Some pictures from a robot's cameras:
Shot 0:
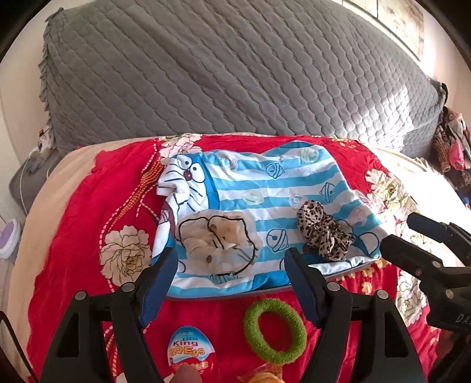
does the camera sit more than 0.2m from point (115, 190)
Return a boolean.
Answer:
True
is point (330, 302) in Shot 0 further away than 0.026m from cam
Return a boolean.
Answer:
True
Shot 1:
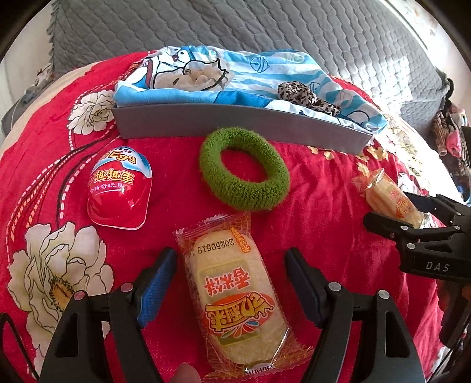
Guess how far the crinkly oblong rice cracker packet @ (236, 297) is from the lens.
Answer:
0.079m.
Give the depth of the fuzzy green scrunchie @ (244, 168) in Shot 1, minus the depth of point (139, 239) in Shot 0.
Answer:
-0.092m.
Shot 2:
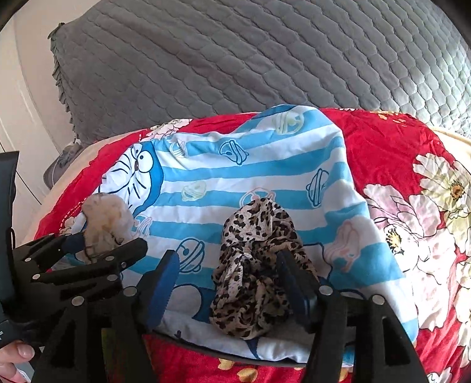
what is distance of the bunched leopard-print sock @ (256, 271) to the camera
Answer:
0.113m.
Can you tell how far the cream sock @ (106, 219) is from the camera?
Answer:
0.144m.
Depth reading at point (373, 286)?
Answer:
0.068m.
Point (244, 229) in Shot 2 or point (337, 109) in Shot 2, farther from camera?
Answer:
Point (337, 109) in Shot 2.
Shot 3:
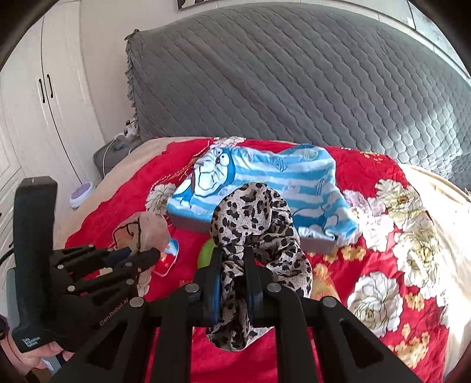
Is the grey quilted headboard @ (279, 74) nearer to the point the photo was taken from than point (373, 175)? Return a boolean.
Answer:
False
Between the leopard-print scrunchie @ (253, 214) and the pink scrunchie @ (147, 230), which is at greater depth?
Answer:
The pink scrunchie.
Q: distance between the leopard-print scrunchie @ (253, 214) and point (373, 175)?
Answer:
0.418m.
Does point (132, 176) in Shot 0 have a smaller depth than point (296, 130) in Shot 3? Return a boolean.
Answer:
True
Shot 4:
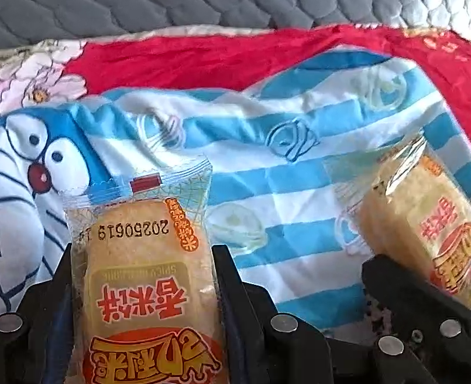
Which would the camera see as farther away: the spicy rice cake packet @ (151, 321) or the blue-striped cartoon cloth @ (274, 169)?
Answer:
The blue-striped cartoon cloth.
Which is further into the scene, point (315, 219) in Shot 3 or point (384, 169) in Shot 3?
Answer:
Point (384, 169) in Shot 3.
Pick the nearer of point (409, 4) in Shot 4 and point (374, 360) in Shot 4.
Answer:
Point (374, 360) in Shot 4.
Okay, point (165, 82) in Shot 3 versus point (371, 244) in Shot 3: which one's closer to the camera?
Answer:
Point (371, 244) in Shot 3.
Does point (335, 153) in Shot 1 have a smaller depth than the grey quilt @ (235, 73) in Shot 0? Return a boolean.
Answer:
True
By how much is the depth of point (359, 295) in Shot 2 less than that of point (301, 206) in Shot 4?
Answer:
0.150m.
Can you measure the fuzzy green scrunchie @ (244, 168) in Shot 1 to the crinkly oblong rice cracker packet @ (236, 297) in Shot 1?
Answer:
0.103m.
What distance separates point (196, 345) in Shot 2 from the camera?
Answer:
0.086m.
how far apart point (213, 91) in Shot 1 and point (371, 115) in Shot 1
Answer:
0.200m.
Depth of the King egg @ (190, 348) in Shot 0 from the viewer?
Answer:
0.133m.
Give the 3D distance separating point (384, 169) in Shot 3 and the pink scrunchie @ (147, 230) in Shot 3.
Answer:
0.550m.
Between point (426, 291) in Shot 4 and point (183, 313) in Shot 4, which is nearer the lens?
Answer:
Point (183, 313) in Shot 4.
